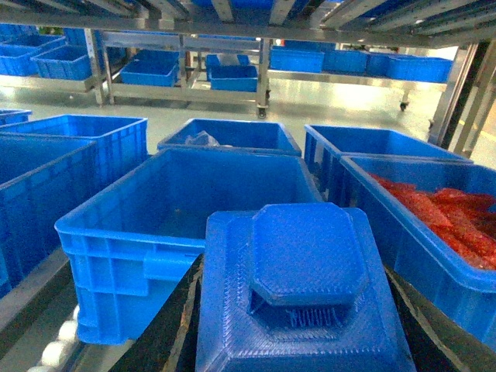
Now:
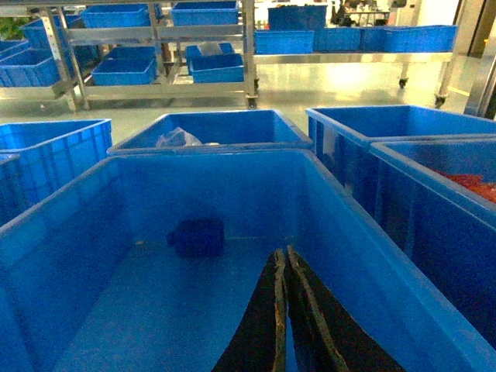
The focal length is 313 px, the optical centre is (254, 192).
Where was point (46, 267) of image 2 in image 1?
[134, 209]
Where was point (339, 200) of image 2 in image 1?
[308, 186]
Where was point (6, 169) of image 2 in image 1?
[89, 150]
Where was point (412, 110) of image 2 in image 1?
[391, 134]
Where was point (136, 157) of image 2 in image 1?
[179, 151]
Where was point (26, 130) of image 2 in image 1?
[79, 121]
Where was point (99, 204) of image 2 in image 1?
[157, 178]
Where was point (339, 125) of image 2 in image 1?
[324, 141]
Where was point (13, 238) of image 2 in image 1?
[126, 188]
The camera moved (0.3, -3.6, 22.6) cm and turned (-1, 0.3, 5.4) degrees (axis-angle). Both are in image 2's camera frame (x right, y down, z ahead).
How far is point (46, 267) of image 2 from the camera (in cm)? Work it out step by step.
Match in image 1: (134, 209)
Lens distortion: small
Corrected for the turn = (134, 209) rotated by (1, -0.3, -5.4) degrees = (134, 215)
Disparity in x = 134 - 46 = 88 px
Pixels from centre = 134 - 254 = -120 px
Depth = (focal length · move right - pixels from centre · move ahead) / disparity = (313 · 0.3 - (-120) · 22.6) / 88 = (93.9 - (-2712)) / 88 = 2805.9 / 88 = 31.9 cm
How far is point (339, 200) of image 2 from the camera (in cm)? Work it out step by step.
Match in image 1: (308, 186)
Lens distortion: small
Corrected for the turn = (308, 186) rotated by (1, -0.3, -5.4) degrees = (305, 176)
Disparity in x = 305 - 339 = -34 px
Pixels from centre = 305 - 254 = 51 px
Depth = (focal length · move right - pixels from centre · move ahead) / disparity = (313 · 0.3 - 51 · 22.6) / (-34) = (93.9 - 1152.6) / (-34) = -1058.7 / (-34) = 31.1 cm
